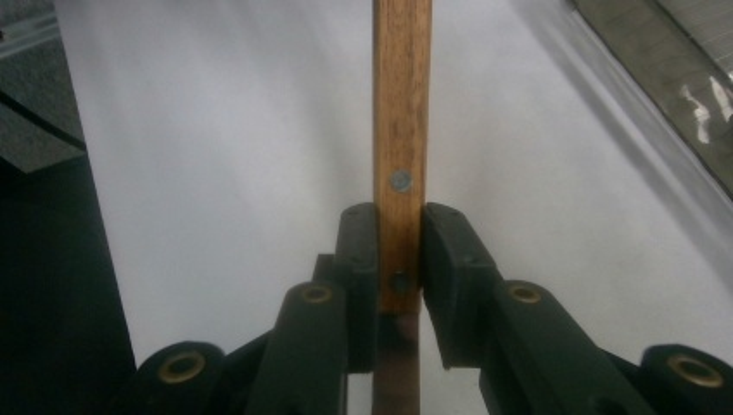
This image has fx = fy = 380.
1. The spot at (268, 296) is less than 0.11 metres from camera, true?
nope
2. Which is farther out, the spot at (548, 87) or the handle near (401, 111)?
the spot at (548, 87)
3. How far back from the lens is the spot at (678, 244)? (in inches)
5.9 inches
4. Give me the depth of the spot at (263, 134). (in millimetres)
170 millimetres
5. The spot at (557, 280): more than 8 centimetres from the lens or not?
yep
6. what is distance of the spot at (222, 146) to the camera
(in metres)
0.169 metres
